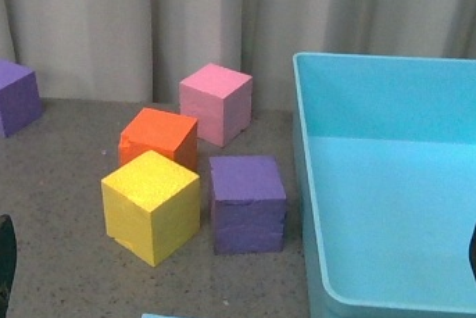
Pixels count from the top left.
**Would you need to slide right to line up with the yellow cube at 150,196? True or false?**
false

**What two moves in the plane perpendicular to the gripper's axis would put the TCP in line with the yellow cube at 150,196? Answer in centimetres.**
3.8cm left and 21.4cm down.

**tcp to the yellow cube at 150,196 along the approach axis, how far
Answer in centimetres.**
27.2cm forward.

